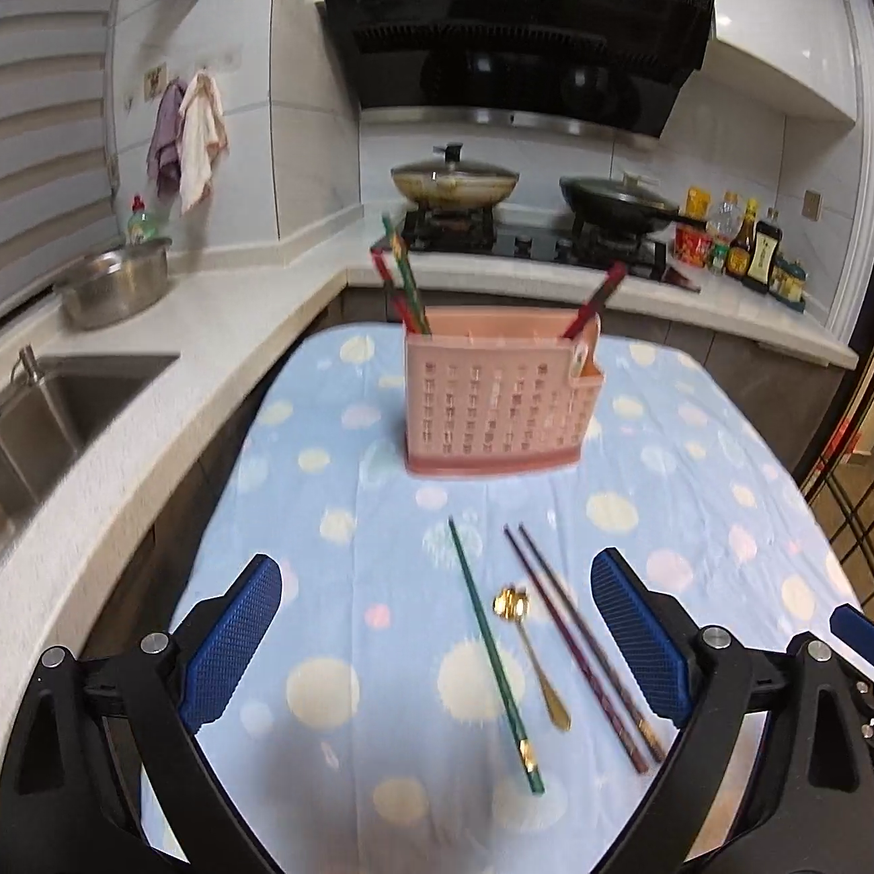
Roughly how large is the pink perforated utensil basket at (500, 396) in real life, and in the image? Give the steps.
Real size ≈ 15.9 cm
Edges: (503, 307), (505, 473)
Size in pixels = sqrt((505 - 503)^2 + (473 - 307)^2) = 166 px
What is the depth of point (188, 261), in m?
0.76
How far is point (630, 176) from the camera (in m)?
0.76
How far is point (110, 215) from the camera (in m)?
0.67
